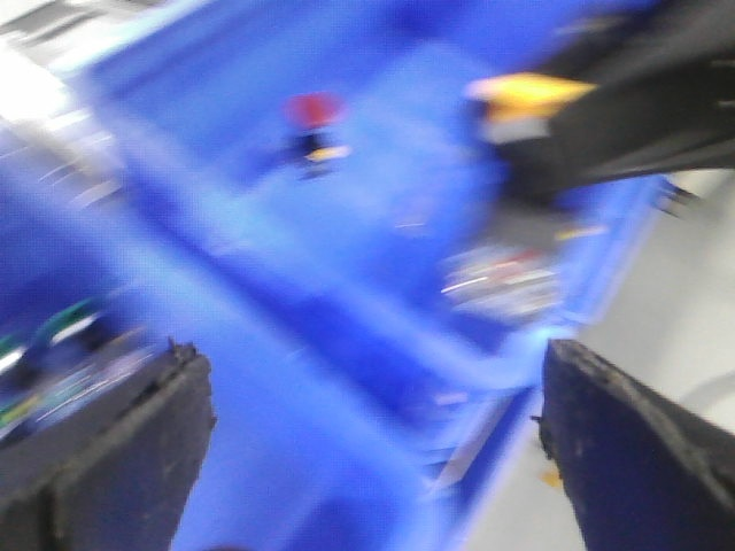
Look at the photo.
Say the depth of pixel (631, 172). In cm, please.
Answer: 16.1 centimetres
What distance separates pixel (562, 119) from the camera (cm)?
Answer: 16.9 centimetres
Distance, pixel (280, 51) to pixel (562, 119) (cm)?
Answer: 35.8 centimetres
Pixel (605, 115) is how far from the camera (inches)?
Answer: 6.3 inches
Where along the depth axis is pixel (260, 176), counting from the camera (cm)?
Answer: 51.1 centimetres
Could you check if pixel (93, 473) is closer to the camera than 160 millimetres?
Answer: yes
